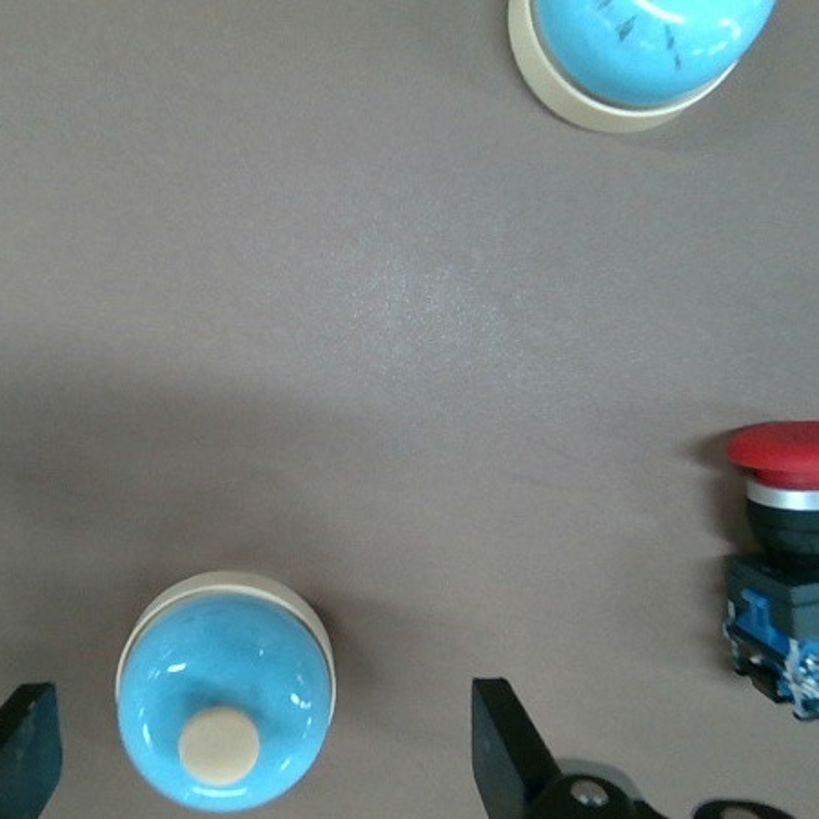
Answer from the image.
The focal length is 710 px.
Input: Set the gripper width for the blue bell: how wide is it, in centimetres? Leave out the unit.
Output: 5.8
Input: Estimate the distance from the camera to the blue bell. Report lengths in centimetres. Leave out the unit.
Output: 17.6
